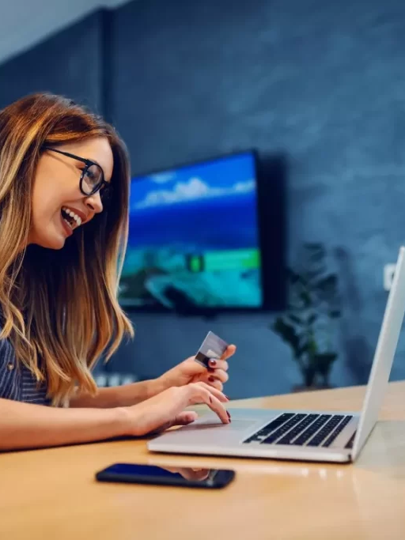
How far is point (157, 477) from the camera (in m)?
0.754
